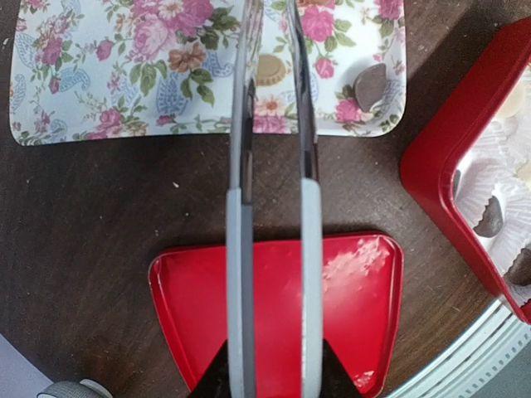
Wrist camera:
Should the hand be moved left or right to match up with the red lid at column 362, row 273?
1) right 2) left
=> 1)
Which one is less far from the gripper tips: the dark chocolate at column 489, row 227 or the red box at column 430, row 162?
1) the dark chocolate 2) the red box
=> 2)
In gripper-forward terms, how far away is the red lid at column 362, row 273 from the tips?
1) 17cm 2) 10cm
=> 2)
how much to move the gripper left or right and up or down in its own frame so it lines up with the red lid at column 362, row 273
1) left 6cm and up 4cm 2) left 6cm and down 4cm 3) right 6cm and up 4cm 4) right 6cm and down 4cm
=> 4)
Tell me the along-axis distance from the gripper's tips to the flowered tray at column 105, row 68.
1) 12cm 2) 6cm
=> 1)
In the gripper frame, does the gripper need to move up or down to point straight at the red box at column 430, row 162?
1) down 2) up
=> 2)
